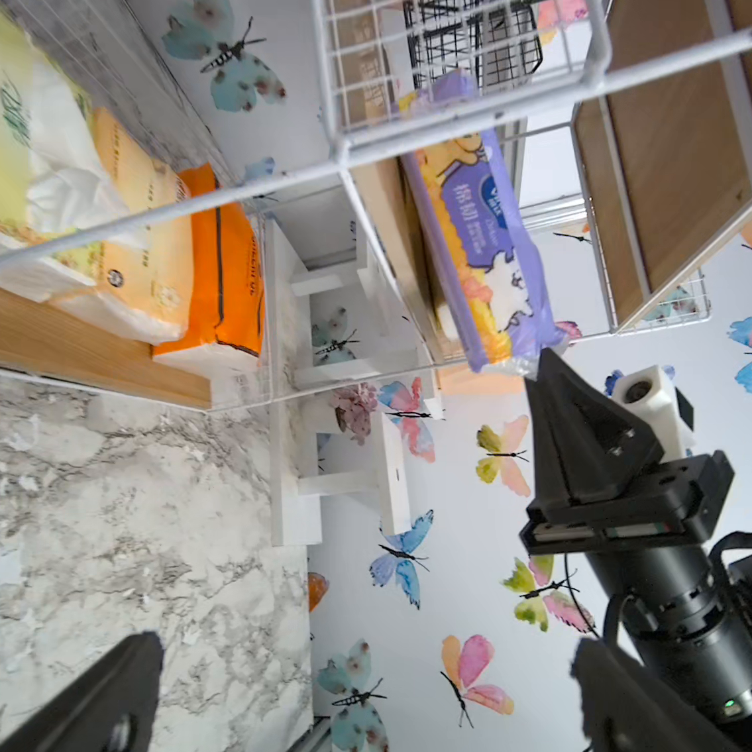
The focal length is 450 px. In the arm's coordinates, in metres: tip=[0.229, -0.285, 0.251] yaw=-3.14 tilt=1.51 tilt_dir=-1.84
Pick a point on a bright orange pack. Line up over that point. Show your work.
Bright orange pack: at (225, 274)
Going straight down, the gripper lands: left of the picture
Offset right in the picture: about 0.050 m
Offset up in the picture: about 0.319 m
Picture right, in the arm's axes = (cos(yaw), sin(yaw)) = (cos(-3.14), sin(-3.14)) = (-1.000, -0.002)
Picture up, in the arm's axes = (-sin(yaw), cos(yaw)) = (0.002, -1.000)
Move = offset right * picture right + offset up * picture up = 0.050 * (-1.000, -0.002) + 0.319 * (0.002, -1.000) = (-0.049, -0.319) m
New position = tip + move = (0.229, -0.285) + (-0.049, -0.319) = (0.180, -0.604) m
Distance to move = sqrt((-0.049)^2 + (-0.319)^2) = 0.323 m
Already lined up (within 0.02 m)? 0.323 >= 0.02, so no
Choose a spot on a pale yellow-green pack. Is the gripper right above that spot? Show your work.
Pale yellow-green pack: at (0, 138)
Going straight down, the gripper lands: left of the picture
Offset right in the picture: about -0.086 m, ignoring height (the point only appears right of the landing spot because of the viewpoint)
Offset up in the picture: about 0.198 m
Picture right, in the arm's axes = (cos(yaw), sin(yaw)) = (cos(-3.14), sin(-3.14)) = (-1.000, -0.002)
Picture up, in the arm's axes = (-sin(yaw), cos(yaw)) = (0.002, -1.000)
Move = offset right * picture right + offset up * picture up = -0.086 * (-1.000, -0.002) + 0.198 * (0.002, -1.000) = (0.086, -0.198) m
New position = tip + move = (0.229, -0.285) + (0.086, -0.198) = (0.315, -0.483) m
Distance to move = sqrt(0.086^2 + (-0.198)^2) = 0.216 m
Lined up (within 0.02 m)? 0.216 >= 0.02, so no
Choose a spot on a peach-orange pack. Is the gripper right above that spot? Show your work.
Peach-orange pack: at (157, 272)
Going straight down, the gripper lands: left of the picture
Offset right in the picture: about 0.014 m
Offset up in the picture: about 0.266 m
Picture right, in the arm's axes = (cos(yaw), sin(yaw)) = (cos(-3.14), sin(-3.14)) = (-1.000, -0.002)
Picture up, in the arm's axes = (-sin(yaw), cos(yaw)) = (0.002, -1.000)
Move = offset right * picture right + offset up * picture up = 0.014 * (-1.000, -0.002) + 0.266 * (0.002, -1.000) = (-0.013, -0.266) m
New position = tip + move = (0.229, -0.285) + (-0.013, -0.266) = (0.216, -0.551) m
Distance to move = sqrt((-0.013)^2 + (-0.266)^2) = 0.266 m
Lined up (within 0.02 m)? 0.266 >= 0.02, so no
